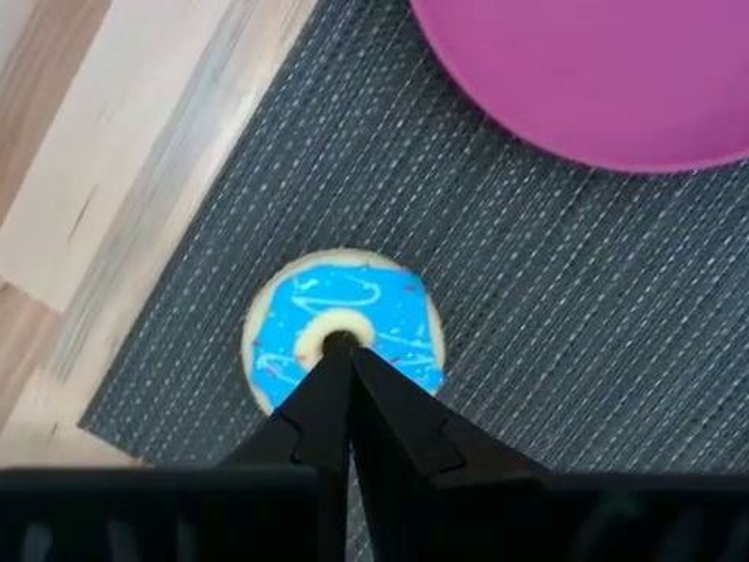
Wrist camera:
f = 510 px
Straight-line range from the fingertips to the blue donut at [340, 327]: 9.0 cm.
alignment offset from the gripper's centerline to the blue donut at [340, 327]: Right by 0.3 cm and down by 2.7 cm.
